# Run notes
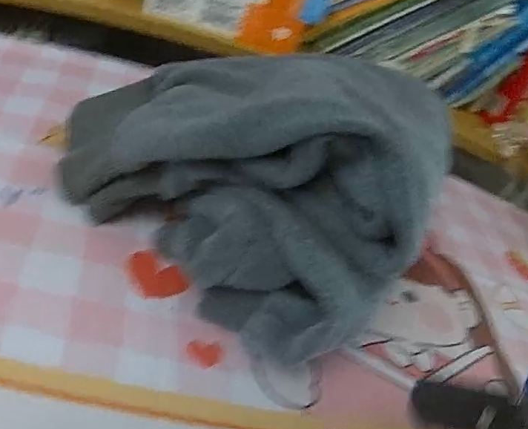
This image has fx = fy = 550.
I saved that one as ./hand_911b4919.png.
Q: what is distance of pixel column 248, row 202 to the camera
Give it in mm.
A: 247mm
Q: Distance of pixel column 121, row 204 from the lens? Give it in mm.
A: 288mm
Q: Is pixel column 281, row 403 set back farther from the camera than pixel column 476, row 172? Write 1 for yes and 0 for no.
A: 0
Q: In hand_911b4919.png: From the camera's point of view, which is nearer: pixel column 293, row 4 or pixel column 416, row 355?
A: pixel column 416, row 355
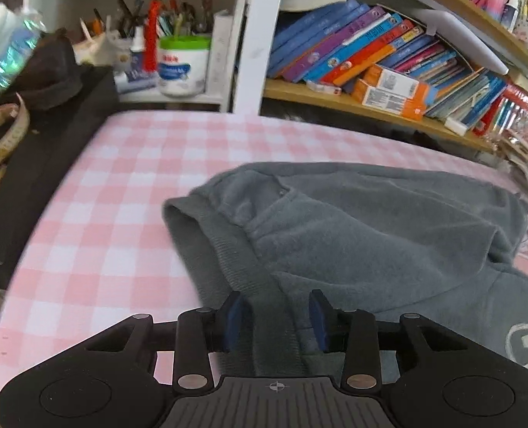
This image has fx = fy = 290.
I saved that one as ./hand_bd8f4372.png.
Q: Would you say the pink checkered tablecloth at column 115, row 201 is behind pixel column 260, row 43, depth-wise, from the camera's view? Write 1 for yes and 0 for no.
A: 0
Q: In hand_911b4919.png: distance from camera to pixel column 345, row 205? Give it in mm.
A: 255mm
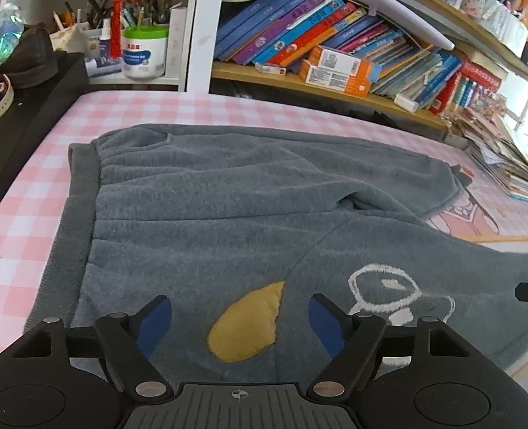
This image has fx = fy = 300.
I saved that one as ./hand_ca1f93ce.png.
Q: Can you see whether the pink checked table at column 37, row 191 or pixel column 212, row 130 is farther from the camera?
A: pixel column 212, row 130
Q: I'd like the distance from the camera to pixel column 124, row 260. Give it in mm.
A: 197mm
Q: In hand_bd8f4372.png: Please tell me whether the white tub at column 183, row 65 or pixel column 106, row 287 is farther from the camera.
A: the white tub at column 183, row 65
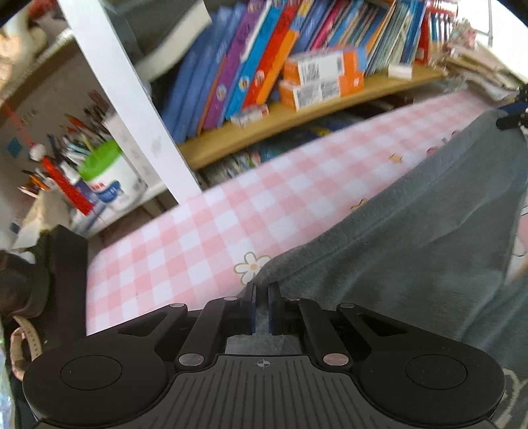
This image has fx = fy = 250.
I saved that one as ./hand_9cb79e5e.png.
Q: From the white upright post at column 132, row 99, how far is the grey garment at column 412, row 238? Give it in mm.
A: 322mm
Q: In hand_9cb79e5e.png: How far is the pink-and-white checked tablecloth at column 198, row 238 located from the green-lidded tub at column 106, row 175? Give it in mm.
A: 189mm
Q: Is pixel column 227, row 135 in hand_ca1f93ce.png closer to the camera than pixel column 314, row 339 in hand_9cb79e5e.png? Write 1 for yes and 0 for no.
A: 0
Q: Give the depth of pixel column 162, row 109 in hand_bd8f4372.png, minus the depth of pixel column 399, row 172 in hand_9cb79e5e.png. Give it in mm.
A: 177mm
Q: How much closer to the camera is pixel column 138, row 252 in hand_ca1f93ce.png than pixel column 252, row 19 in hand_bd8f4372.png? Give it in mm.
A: 122mm
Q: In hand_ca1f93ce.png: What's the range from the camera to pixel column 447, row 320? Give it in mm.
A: 228mm
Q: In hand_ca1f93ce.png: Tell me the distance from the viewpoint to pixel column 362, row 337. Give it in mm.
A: 82mm
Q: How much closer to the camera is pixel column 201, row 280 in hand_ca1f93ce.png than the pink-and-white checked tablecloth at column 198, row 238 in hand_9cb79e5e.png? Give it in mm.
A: 91mm
